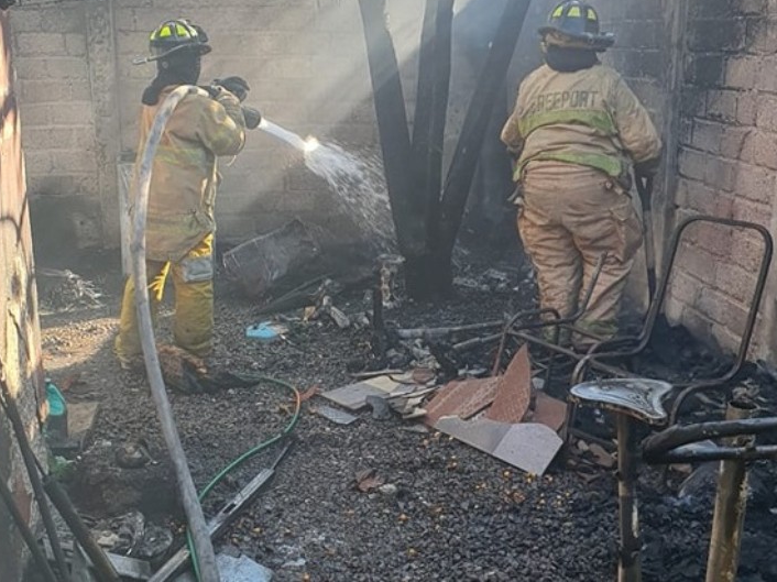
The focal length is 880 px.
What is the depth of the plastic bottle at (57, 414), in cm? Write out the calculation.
Edge pixels: (53, 381), (56, 441)
Real span ≈ 30.4 cm
Span in pixels = √((56 − 53)² + (441 − 381)²) = 60 px
Depth = focal length × real span / span in pixels = 880 × 30.4 / 60 = 445.9 cm
